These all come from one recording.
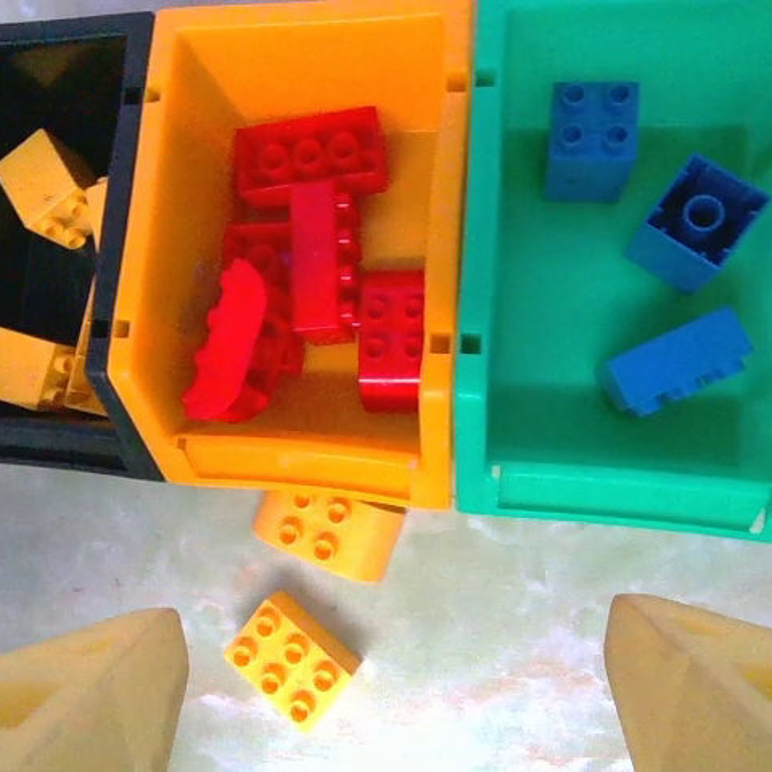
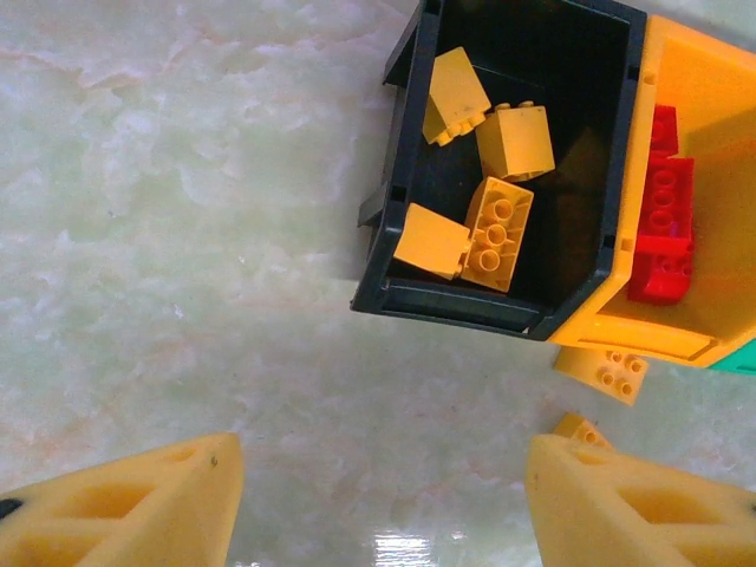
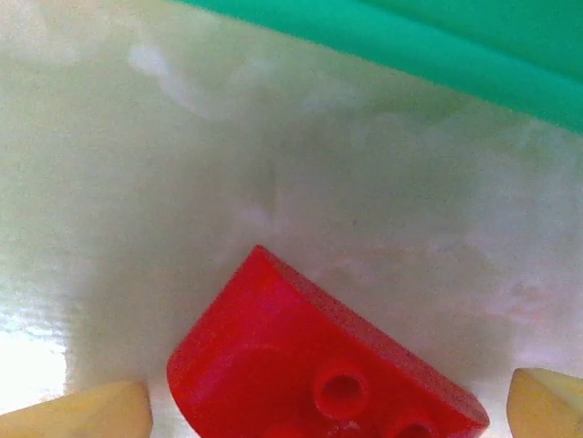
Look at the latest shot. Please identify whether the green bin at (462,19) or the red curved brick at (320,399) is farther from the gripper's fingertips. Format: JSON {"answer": "green bin"}
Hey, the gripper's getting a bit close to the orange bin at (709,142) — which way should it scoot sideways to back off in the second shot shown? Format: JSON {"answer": "left"}
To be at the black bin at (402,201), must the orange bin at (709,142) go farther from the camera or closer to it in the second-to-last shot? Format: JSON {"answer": "closer"}
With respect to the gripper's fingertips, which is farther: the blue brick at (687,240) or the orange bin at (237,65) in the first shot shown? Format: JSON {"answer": "orange bin"}
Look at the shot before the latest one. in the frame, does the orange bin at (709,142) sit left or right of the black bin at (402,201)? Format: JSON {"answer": "right"}
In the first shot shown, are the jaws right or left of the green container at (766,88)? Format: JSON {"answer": "left"}
